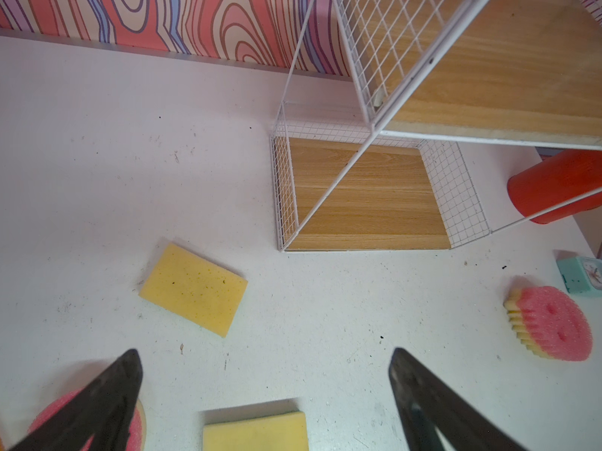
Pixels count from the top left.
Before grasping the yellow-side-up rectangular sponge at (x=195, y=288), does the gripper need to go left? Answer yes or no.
yes
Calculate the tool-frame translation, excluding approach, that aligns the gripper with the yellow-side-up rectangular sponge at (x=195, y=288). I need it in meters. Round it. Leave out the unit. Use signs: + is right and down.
[-0.08, 0.12]
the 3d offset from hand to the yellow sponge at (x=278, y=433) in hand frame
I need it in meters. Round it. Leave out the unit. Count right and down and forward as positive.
[0.02, 0.23, 0.08]
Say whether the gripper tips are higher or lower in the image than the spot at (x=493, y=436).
higher
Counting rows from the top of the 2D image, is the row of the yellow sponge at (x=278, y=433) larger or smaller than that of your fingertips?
larger
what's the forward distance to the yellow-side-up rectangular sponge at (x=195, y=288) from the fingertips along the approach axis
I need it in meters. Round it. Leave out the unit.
0.18
